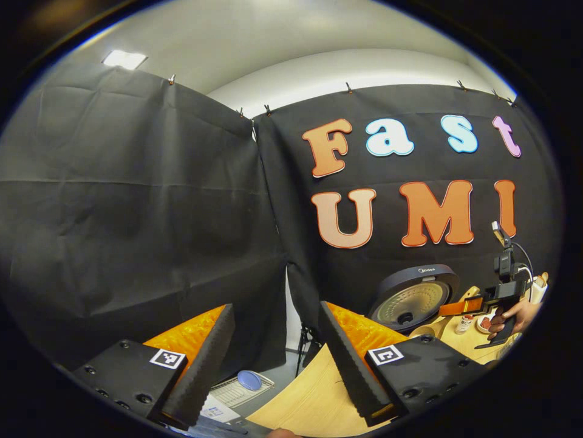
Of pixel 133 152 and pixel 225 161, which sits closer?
pixel 133 152

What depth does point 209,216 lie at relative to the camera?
68.2 cm

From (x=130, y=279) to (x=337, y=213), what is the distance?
2.989ft

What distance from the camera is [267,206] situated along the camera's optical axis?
3.624ft

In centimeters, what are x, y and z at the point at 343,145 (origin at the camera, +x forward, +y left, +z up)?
(92.3, -27.9, 43.0)

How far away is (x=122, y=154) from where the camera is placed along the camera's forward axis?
37.3 cm

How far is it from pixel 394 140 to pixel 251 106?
1130 mm

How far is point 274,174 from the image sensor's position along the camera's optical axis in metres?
1.132

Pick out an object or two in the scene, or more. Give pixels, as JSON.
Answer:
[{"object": "light wooden table", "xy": [306, 401]}]

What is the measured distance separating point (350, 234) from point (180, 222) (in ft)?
2.467

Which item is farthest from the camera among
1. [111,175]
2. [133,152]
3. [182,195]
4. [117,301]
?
[182,195]

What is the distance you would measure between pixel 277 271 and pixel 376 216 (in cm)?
61.1

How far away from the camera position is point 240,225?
0.846 metres

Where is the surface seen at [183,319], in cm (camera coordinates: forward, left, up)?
(45.9, 32.7, -35.7)

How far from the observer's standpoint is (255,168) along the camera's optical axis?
108.8cm

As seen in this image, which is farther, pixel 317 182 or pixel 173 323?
pixel 317 182

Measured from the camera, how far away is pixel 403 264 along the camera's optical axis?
78.2 cm

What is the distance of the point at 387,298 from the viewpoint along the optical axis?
0.345 m
